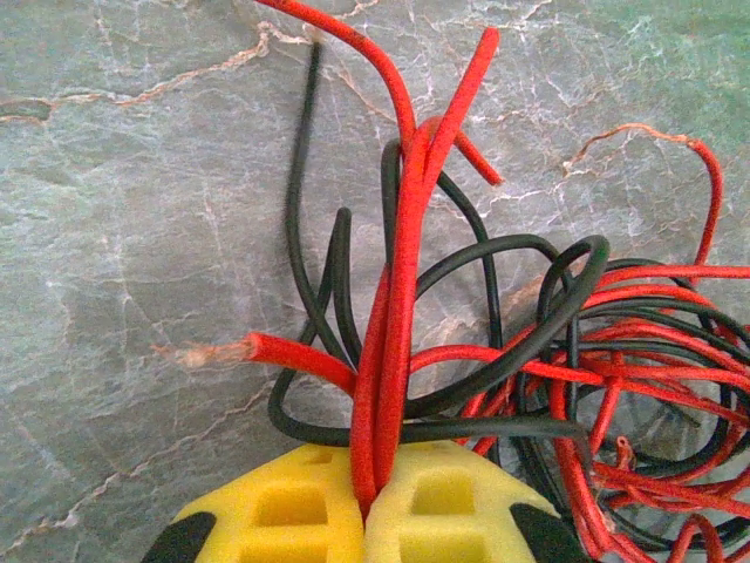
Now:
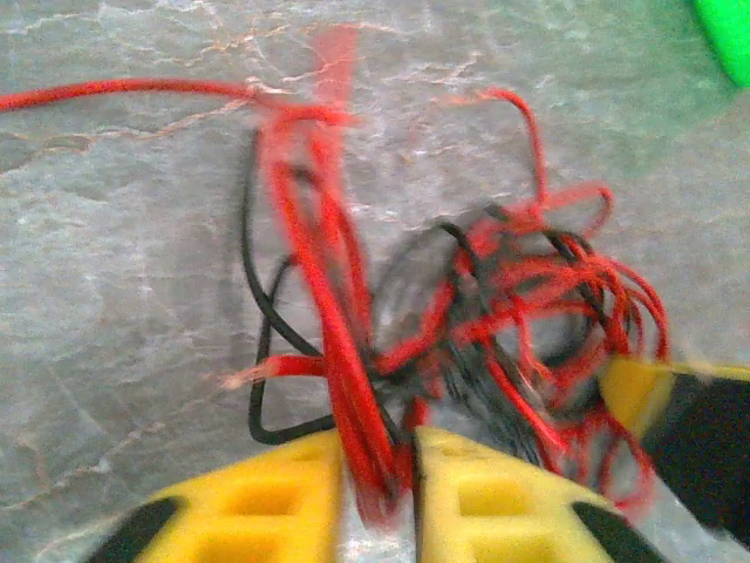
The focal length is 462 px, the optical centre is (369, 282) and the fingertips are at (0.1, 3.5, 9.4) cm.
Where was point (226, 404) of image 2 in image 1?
[227, 439]
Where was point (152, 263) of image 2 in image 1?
[133, 264]
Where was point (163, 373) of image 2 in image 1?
[147, 404]
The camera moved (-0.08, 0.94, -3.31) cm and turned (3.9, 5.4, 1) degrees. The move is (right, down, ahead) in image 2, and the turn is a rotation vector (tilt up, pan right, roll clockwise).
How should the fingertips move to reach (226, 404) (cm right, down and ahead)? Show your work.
In image 1: (227, 439)
Lens distortion: small
With the camera's turn undone = (227, 439) rotated by (-3.9, -5.4, -1) degrees = (176, 484)
Parallax in y = 484 - 404 = 80 px
Pixels from centre = 484 - 282 = 202 px
Depth = (focal length * move down - pixels from centre * move ahead) / parallax = (462 * 0.94 - 202 * (-3.31)) / 80 = (434.28 - (-668.62)) / 80 = 1102.9 / 80 = 13.8 cm
Right of the camera = (x - centre x) * depth / focal length = (226 - 369) * 13.8 / 462 = -4.3 cm
Down from the camera = (y - centre y) * depth / focal length = (404 - 282) * 13.8 / 462 = 3.6 cm
From the fingertips = (right, down, depth) - fingertips = (-4.3, 3.6, 13.8) - (0.1, 3.5, 9.4) = (-4.4, 0.1, 4.4) cm
Between the fingers? no
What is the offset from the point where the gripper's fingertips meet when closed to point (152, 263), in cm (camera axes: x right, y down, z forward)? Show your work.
In image 1: (133, 264)
Lens distortion: small
With the camera's turn undone = (133, 264) rotated by (-3.9, -5.4, -1) degrees = (75, 300)
Parallax in x = 75 - 152 = -77 px
Pixels from centre = 75 - 369 = -294 px
Depth = (focal length * move right - pixels from centre * move ahead) / parallax = (462 * (-0.08) - (-294) * (-3.31)) / (-77) = (-36.96 - 973.14) / (-77) = -1010.1 / (-77) = 13.1 cm
Right of the camera = (x - centre x) * depth / focal length = (152 - 369) * 13.1 / 462 = -6.2 cm
Down from the camera = (y - centre y) * depth / focal length = (263 - 282) * 13.1 / 462 = -0.5 cm
From the fingertips = (right, down, depth) - fingertips = (-6.2, -0.5, 13.1) - (0.1, 3.5, 9.4) = (-6.3, -4.0, 3.7) cm
Between the fingers? no
